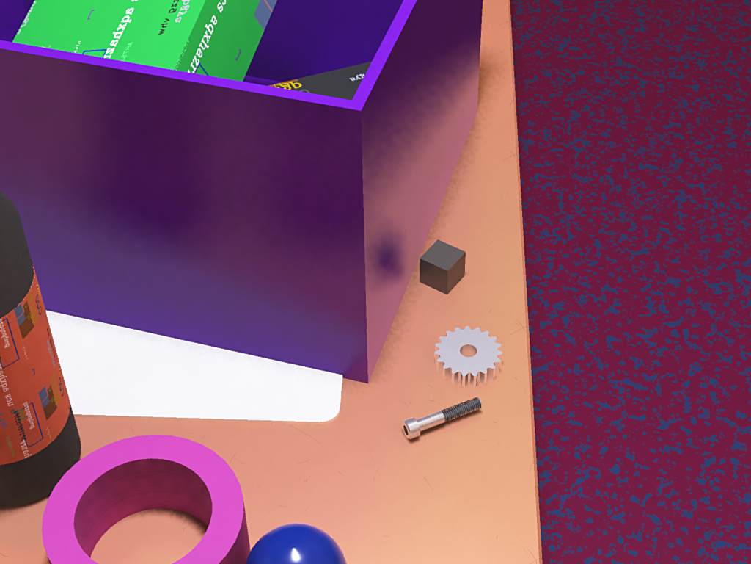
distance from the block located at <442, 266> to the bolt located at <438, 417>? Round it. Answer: Roughly 5 inches
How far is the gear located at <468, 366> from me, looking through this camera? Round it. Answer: Roughly 33 inches
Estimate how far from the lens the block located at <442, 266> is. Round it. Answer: Roughly 35 inches
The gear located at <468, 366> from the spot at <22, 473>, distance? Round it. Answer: Roughly 11 inches
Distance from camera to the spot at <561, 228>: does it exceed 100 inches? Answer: No
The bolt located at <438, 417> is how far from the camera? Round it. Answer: Roughly 32 inches
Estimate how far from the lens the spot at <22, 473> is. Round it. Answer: Roughly 30 inches
